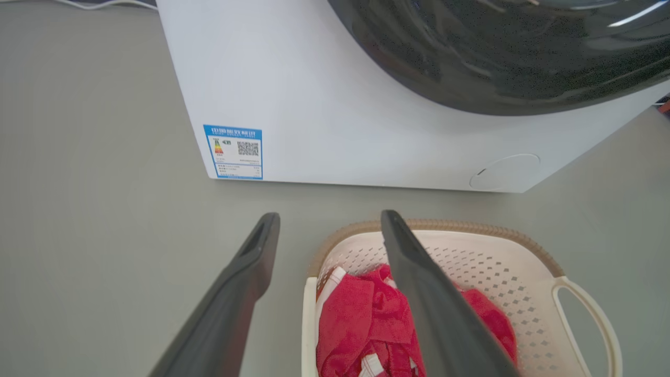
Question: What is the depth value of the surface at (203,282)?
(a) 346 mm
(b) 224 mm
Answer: a

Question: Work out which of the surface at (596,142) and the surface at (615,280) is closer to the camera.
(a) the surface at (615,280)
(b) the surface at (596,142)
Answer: b

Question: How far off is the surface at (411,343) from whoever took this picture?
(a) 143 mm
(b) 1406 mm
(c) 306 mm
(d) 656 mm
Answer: c

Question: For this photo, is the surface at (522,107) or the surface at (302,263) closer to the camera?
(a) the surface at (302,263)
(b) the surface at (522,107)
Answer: b

